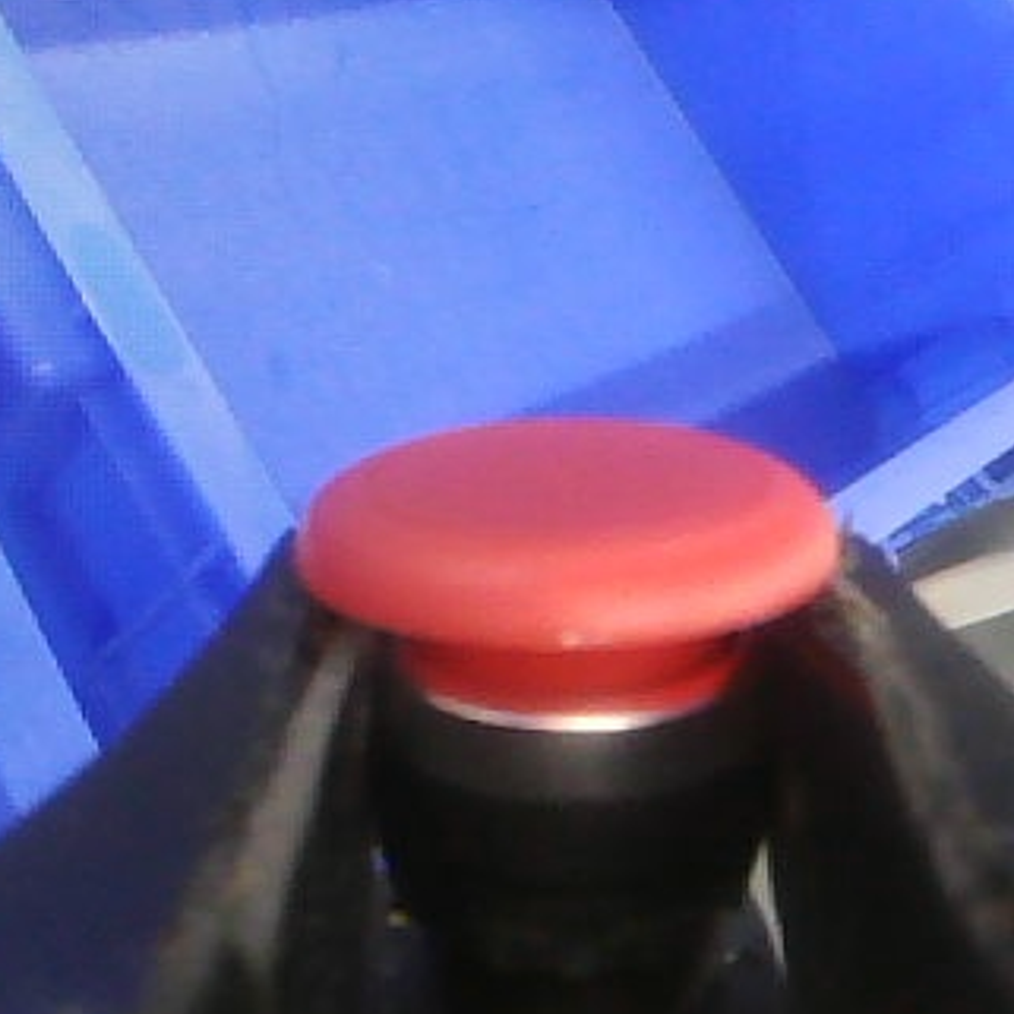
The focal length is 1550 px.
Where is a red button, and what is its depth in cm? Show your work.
Pixel: (557, 563)
Edges: (298, 568), (835, 568)
Span in pixels = 835 - 298 = 537 px
Physical span ≈ 3.1 cm
Distance from the camera = focal length · physical span / span in pixels = 1550 · 3.1 / 537 = 8.9 cm
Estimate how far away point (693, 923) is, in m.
0.087
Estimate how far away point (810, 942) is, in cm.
8.2
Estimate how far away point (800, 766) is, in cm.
8.4
